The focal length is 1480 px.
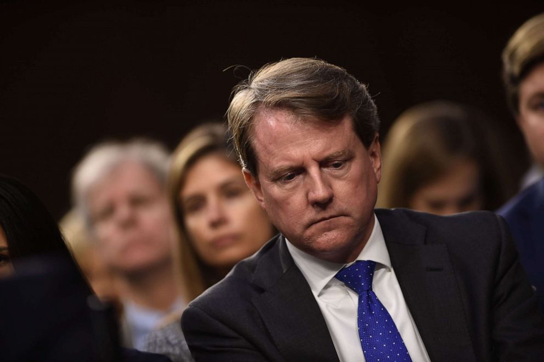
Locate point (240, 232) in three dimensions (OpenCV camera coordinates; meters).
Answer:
(-0.16, 0.26, 7.39)

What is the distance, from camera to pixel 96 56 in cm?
1172

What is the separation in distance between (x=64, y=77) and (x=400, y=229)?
269 inches

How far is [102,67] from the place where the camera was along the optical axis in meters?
11.7

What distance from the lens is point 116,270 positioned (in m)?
9.71

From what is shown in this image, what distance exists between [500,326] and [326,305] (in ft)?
1.89

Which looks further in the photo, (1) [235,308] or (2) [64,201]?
(2) [64,201]

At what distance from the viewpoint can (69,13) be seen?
11.7 metres

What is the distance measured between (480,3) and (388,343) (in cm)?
791

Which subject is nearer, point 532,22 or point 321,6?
point 532,22

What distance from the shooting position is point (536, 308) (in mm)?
4965

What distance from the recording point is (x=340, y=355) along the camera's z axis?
4.75 meters

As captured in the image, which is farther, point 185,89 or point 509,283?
point 185,89

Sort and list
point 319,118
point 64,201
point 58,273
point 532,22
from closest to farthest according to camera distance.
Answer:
1. point 58,273
2. point 319,118
3. point 532,22
4. point 64,201

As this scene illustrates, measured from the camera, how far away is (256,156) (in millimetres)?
4895

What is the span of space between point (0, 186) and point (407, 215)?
4.77 feet

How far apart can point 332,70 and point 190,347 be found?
1051mm

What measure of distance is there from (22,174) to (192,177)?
4.16 m

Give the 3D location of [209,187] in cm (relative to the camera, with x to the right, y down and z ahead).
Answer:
(-32, 3, 755)

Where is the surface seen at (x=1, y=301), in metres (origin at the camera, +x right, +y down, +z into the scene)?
(-0.57, 0.25, 3.10)

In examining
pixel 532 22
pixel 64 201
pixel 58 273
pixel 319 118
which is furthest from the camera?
pixel 64 201

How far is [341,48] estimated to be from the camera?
11953mm

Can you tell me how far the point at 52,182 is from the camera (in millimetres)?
11594
